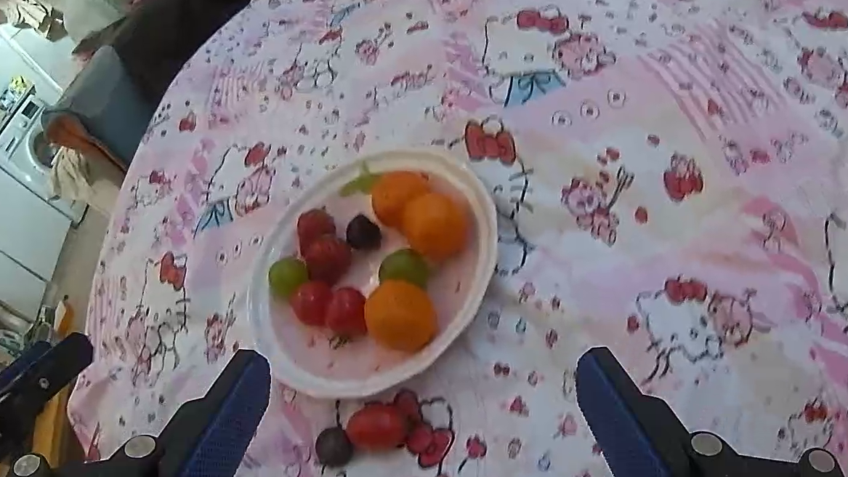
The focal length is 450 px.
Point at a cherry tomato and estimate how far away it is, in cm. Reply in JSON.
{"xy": [345, 310], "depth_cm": 29.2}
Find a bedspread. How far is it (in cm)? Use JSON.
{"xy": [740, 126], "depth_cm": 22.7}
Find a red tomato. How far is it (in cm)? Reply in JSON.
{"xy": [377, 425], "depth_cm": 24.1}
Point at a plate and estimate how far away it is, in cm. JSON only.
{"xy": [304, 359], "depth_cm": 29.9}
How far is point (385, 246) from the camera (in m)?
0.338
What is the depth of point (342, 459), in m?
0.245
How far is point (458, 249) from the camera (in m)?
0.294
